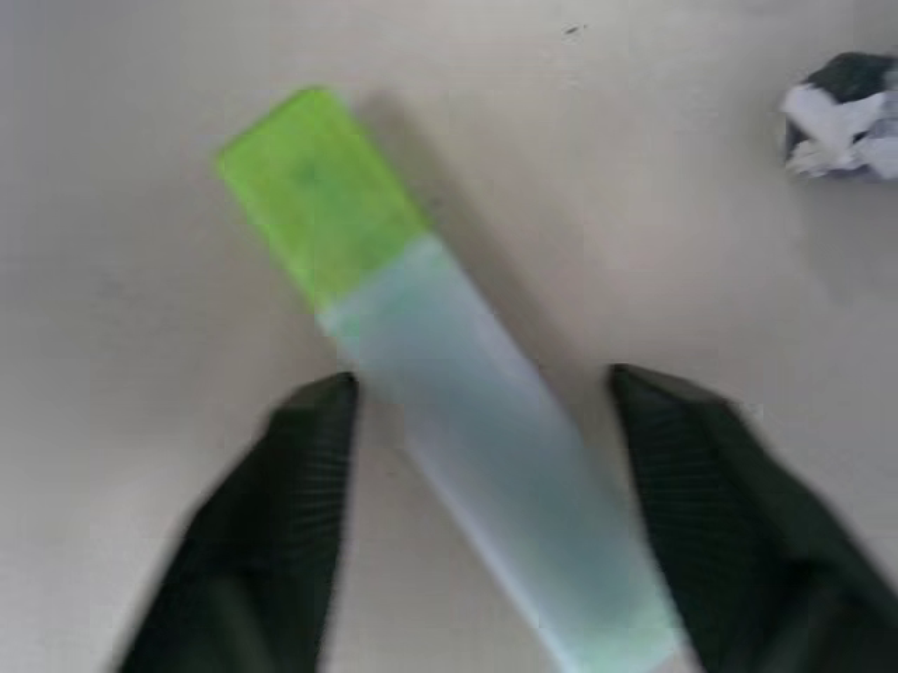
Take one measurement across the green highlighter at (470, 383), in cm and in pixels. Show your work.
True span ≈ 2.3 cm
Endpoints: (407, 429), (518, 350)
Apparent span = √((518 - 407)² + (429 - 350)²) = 136 px
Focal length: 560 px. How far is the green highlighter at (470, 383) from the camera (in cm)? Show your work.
Depth = focal length · true span / apparent span = 560 · 2.3 / 136 = 9.5 cm
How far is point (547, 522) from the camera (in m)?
0.087
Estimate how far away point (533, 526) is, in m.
0.087
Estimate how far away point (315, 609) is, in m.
0.073
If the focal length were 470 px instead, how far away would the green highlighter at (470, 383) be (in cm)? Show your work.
Depth = focal length · true span / apparent span = 470 · 2.3 / 136 = 7.9 cm
